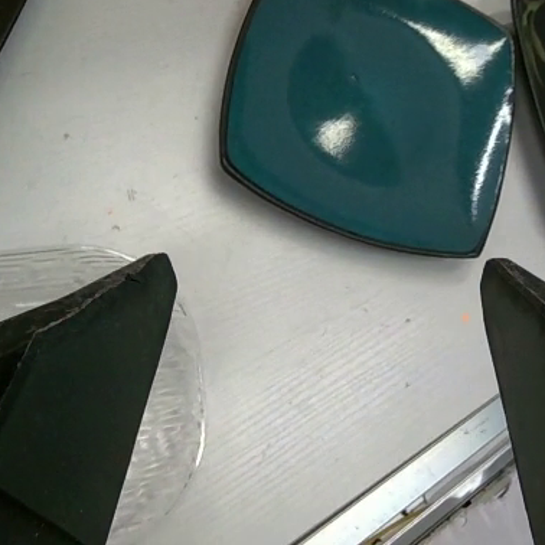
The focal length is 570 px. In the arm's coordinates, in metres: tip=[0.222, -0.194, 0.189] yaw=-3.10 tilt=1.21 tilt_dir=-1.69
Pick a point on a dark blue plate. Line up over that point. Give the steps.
Dark blue plate: pixel (366, 110)
Going straight down, the gripper lands at: (212, 321)
Gap right in the picture ≈ 0.080 m
Gap up in the picture ≈ 0.130 m
Picture right, in the arm's axes = (cos(yaw), sin(yaw)) = (cos(-3.10), sin(-3.10)) = (-0.999, -0.042)
Picture up, in the arm's axes = (-sin(yaw), cos(yaw)) = (0.042, -0.999)
Move = gap right × picture right + gap up × picture up = 0.080 × (-0.999, -0.042) + 0.130 × (0.042, -0.999) = (-0.074, -0.133) m
New position = tip + move = (0.222, -0.194) + (-0.074, -0.133) = (0.148, -0.327) m
Distance to move = √((-0.074)² + (-0.133)²) = 0.152 m
Lined up to begin with (within 0.02 m)? 0.152 ≥ 0.02, so no
